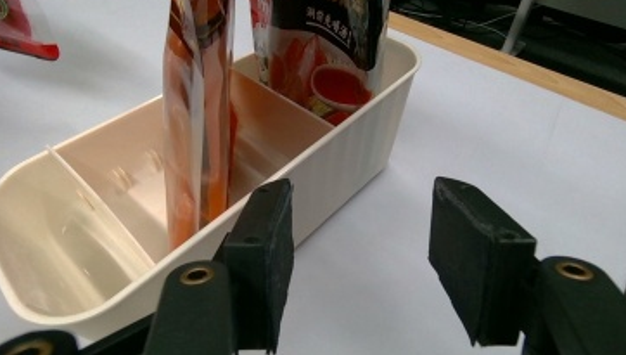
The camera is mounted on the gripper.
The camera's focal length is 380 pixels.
Give me the depth of the orange pack at pixel [198, 104].
(A) 447 mm
(B) 77 mm
(C) 249 mm
(D) 138 mm
=> (D) 138 mm
Give me the depth of the surface at [511, 109].
(A) 950 mm
(B) 343 mm
(C) 676 mm
(D) 482 mm
=> (B) 343 mm
Give me the depth of the surface at [317, 309].
(A) 414 mm
(B) 219 mm
(C) 116 mm
(D) 61 mm
=> (B) 219 mm
Give me the depth of the darker pack at pixel [329, 33].
(A) 218 mm
(B) 674 mm
(C) 383 mm
(D) 124 mm
=> (A) 218 mm
Give me the depth of the surface at [30, 212].
(A) 226 mm
(B) 385 mm
=> (A) 226 mm
Give me the depth of the surface at [83, 16].
(A) 1655 mm
(B) 872 mm
(C) 459 mm
(D) 242 mm
=> (C) 459 mm
Determine whether the surface at [542, 314] is positioned at a distance of less than 30 mm from the camera.
(A) Yes
(B) No
=> (B) No
